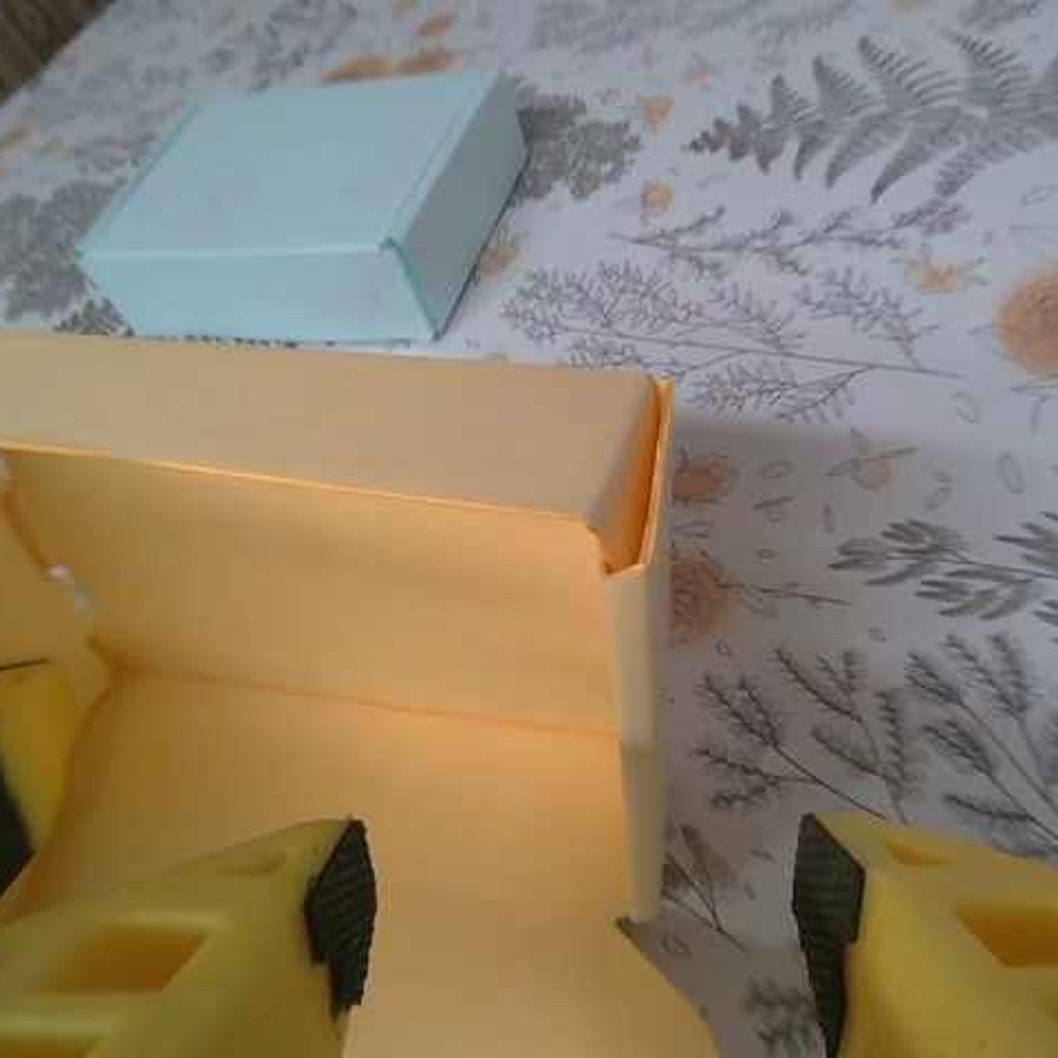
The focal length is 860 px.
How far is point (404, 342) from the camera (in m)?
0.318
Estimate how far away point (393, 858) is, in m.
0.196
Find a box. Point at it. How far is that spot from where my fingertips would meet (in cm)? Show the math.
Where the fingertips would meet: at (586, 856), depth ≈ 9.3 cm
Box: at (327, 214), depth ≈ 29.9 cm
Forward = object depth - fingertip depth = 29.9 - 9.3 = 20.6 cm
Right of the fingertips ≈ -8.8 cm
Down from the fingertips ≈ -14.5 cm
Total distance = sqrt(forward^2 + right^2 + down^2) = sqrt(20.6^2 + (-8.8)^2 + (-14.5)^2) = 26.7 cm
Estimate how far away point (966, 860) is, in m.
0.076
